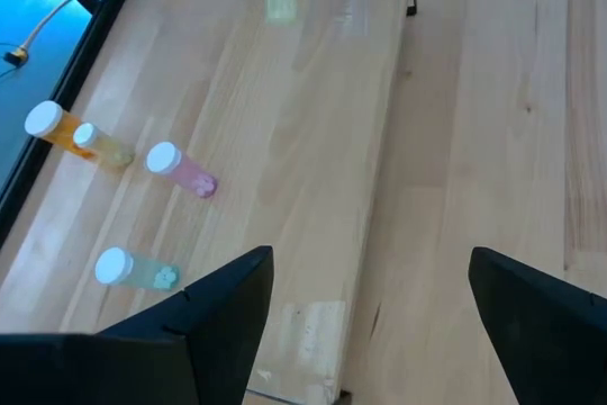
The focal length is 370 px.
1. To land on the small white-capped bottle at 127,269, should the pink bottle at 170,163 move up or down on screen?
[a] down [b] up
a
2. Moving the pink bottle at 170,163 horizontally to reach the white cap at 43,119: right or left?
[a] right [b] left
b
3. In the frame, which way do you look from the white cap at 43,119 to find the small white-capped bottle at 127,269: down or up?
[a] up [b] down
b
